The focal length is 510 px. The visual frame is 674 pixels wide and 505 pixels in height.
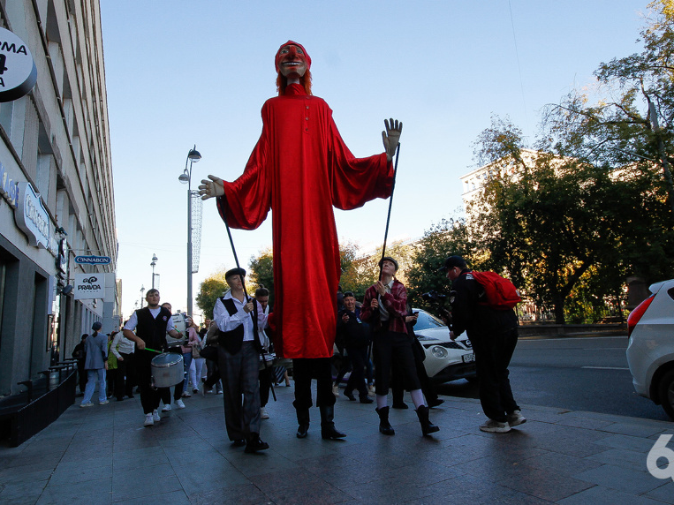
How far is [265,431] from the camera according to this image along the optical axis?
5.85 metres

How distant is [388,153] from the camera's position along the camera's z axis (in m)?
5.13

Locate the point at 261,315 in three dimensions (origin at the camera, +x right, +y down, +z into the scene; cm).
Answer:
(-79, 66, 540)

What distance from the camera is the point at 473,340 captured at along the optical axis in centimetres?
509

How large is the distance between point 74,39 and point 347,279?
3938 cm

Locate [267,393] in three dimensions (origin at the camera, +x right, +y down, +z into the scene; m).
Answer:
(-0.94, 1.91, 6.96)

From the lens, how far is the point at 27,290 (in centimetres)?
970

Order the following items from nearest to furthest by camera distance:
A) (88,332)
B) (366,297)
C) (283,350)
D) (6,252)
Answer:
(283,350) → (366,297) → (6,252) → (88,332)

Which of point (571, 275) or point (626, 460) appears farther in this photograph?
point (571, 275)

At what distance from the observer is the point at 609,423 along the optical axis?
4.72 metres

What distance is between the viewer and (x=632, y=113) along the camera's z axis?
23351 mm

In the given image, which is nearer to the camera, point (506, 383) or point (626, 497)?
point (626, 497)

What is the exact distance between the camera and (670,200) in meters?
21.4

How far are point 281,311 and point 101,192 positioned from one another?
27.8 m

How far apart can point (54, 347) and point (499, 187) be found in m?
21.7

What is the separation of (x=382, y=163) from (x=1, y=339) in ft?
24.0

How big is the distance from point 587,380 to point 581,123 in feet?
61.7

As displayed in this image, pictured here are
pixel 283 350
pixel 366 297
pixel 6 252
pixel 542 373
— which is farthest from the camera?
pixel 542 373

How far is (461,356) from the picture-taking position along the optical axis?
8651 millimetres

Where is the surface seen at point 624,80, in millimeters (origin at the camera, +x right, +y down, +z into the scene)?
(12579, -7524, 22404)

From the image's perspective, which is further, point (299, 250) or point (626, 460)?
point (299, 250)

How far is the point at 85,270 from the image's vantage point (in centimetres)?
2063

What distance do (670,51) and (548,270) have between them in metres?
11.8
